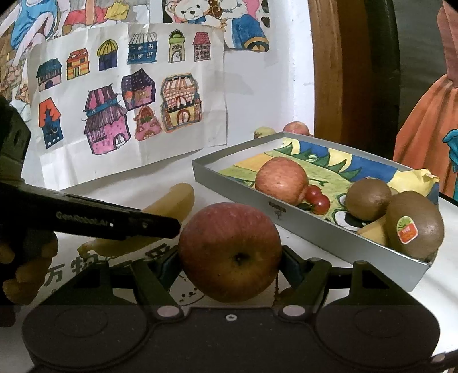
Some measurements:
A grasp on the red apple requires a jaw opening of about 5.6 cm.
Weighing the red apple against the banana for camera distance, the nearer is the red apple.
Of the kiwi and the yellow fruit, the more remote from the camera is the kiwi.
